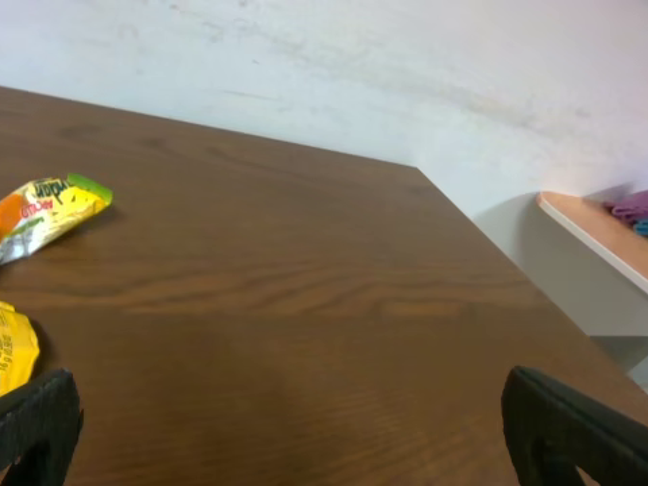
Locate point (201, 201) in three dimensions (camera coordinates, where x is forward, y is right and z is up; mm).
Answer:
(439, -125, 42)

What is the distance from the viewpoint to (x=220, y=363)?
29.1 cm

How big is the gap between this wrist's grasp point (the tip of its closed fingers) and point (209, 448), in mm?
178

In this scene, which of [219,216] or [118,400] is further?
[219,216]

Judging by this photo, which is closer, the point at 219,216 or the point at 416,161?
the point at 219,216

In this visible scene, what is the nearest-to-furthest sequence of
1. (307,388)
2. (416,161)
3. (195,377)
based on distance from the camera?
(195,377) < (307,388) < (416,161)

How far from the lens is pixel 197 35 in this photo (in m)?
0.532

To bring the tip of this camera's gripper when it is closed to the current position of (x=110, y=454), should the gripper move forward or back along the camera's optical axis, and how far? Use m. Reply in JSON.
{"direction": "forward", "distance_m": 0.123}

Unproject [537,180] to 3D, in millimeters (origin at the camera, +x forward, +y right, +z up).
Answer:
(892, 415, 123)

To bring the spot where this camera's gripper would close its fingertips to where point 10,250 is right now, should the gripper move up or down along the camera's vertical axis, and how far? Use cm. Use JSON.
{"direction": "up", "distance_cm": 2.9}

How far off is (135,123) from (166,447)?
413 millimetres

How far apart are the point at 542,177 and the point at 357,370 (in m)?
0.716

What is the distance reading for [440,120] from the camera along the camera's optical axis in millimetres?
733

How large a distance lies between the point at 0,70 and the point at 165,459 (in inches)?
19.52

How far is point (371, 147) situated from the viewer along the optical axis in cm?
71.8

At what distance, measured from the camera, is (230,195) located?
470 mm

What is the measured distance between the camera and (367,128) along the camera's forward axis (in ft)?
2.278

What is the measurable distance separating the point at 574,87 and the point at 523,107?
0.098 m

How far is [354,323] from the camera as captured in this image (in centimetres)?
38.2

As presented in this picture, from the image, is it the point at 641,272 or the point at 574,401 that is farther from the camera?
the point at 641,272

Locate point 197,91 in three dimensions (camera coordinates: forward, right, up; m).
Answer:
(0.569, -0.169, 0.203)

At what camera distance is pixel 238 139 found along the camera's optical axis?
1.964 feet

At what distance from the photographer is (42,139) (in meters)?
0.416

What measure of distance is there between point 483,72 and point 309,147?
0.978 feet

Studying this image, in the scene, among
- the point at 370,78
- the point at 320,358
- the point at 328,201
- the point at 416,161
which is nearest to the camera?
the point at 320,358

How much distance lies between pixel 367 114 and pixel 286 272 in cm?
37.2

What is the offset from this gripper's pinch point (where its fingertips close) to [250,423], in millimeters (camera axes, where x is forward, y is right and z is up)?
(171, -36, -76)
